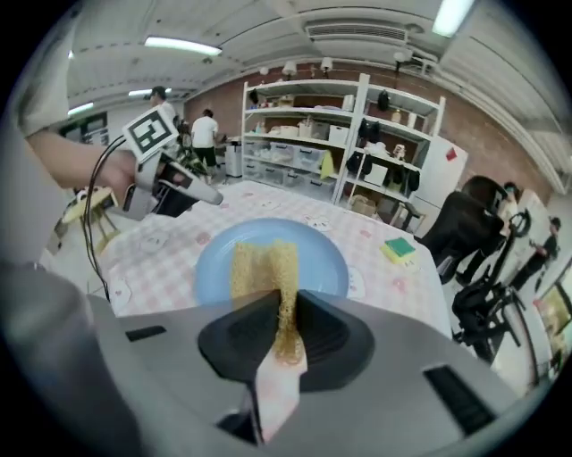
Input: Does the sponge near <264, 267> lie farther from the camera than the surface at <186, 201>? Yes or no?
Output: No
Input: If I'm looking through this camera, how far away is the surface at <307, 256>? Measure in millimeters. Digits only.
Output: 255
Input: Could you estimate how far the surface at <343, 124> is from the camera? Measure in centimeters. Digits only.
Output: 175.6
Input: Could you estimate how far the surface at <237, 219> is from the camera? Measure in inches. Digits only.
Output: 13.9
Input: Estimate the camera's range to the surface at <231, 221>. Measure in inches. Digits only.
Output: 13.4
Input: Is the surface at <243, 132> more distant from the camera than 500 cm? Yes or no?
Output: No
